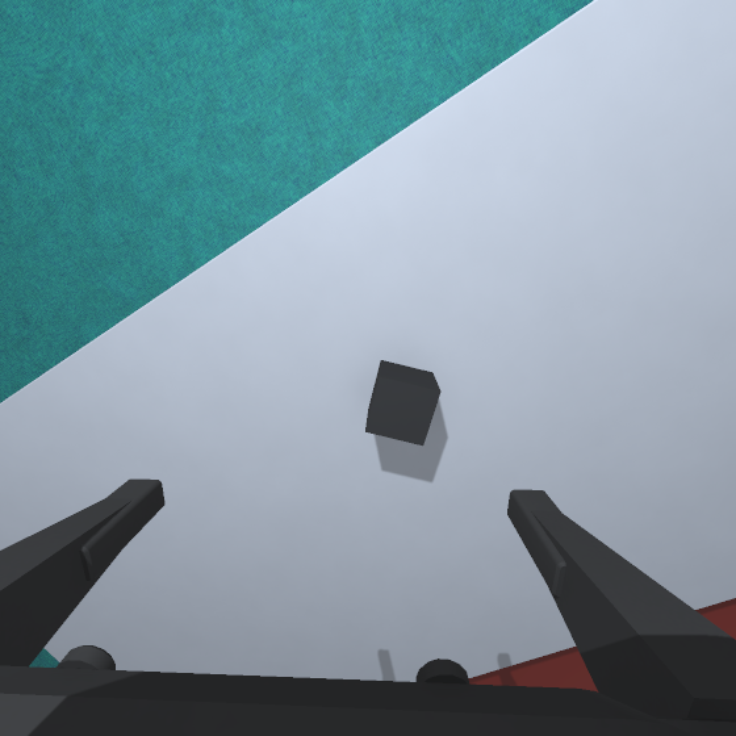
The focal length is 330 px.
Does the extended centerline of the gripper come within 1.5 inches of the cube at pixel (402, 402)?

no

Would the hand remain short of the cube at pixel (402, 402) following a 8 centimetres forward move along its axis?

yes

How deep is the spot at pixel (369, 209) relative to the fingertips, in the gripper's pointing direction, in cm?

About 22.6 centimetres.

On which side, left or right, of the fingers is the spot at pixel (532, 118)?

Should be right.

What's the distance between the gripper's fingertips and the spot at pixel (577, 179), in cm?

30.9 centimetres, roughly.

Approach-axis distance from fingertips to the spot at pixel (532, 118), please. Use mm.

219 millimetres in the pointing direction.

